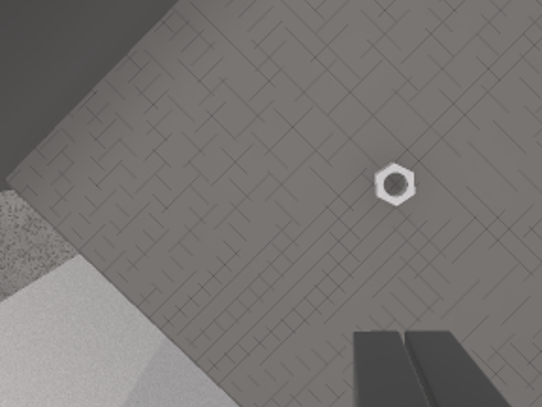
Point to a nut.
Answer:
(394, 196)

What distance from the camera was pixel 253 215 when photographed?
365 mm

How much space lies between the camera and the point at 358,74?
0.35 meters

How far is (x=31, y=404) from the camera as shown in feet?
2.50

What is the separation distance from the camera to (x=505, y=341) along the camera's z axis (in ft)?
1.21

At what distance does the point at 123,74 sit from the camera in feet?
1.18

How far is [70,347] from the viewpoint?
91.6cm
